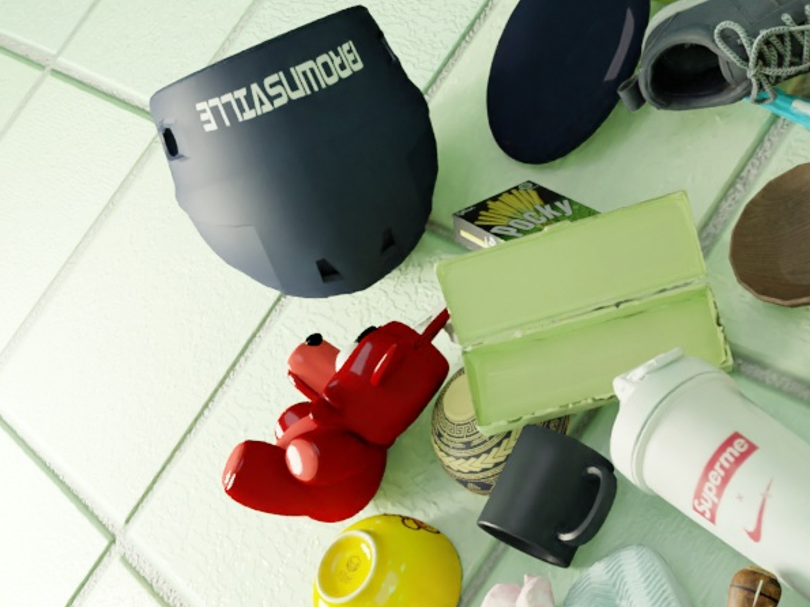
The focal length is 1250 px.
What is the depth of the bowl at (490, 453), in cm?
94.5
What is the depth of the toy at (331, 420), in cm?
97.5
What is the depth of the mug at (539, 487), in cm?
85.7
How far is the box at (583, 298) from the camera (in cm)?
88.6
